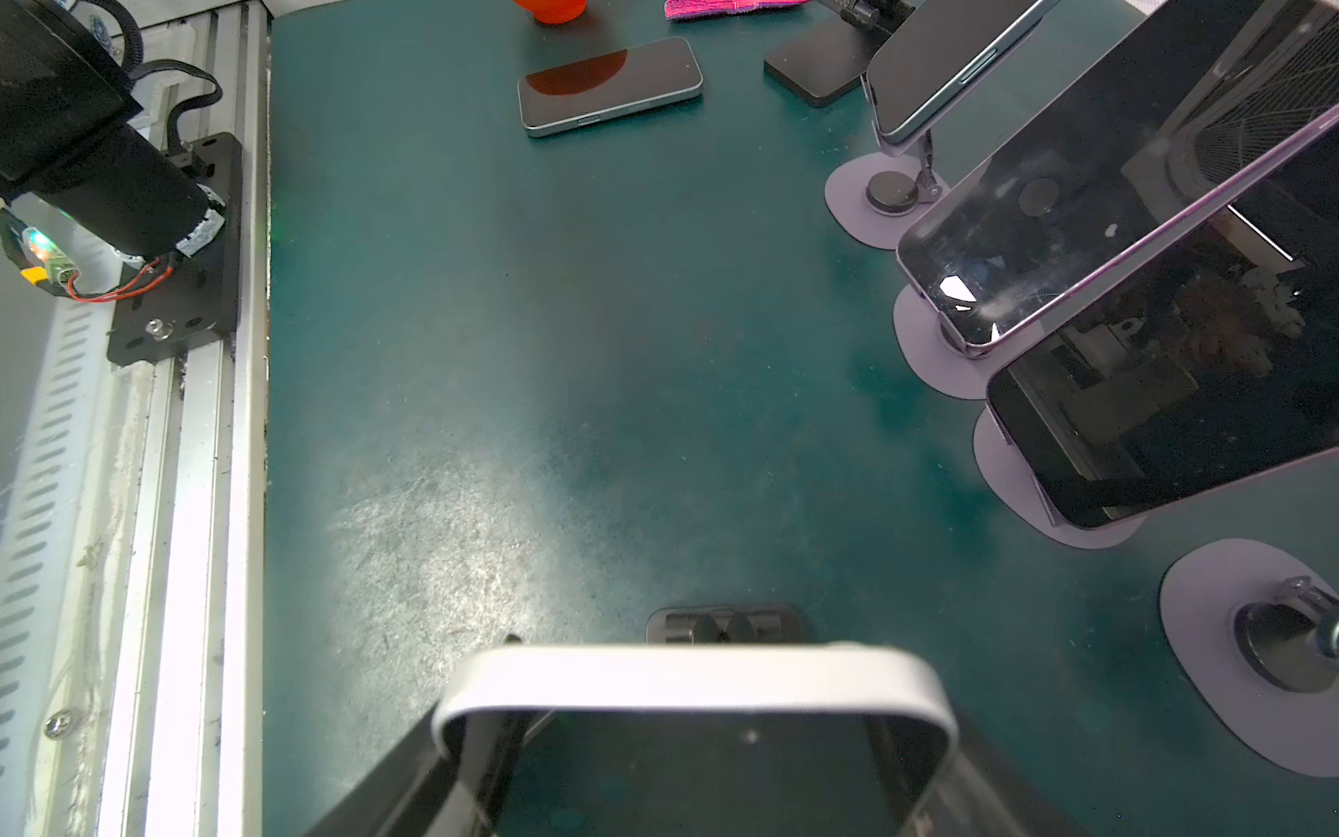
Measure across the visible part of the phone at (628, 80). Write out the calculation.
Real span ≈ 14.8 cm
Edges: (520, 109), (697, 63)
Apparent span = √((697 − 520)² + (109 − 63)²) = 183 px
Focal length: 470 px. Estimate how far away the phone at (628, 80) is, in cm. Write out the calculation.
Distance from the camera = focal length × real span ÷ apparent span = 470 × 14.8 ÷ 183 = 38.0 cm
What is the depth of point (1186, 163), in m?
0.176
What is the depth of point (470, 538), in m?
0.243
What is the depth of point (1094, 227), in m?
0.191
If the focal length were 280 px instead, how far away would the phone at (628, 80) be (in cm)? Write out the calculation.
Distance from the camera = focal length × real span ÷ apparent span = 280 × 14.8 ÷ 183 = 22.6 cm
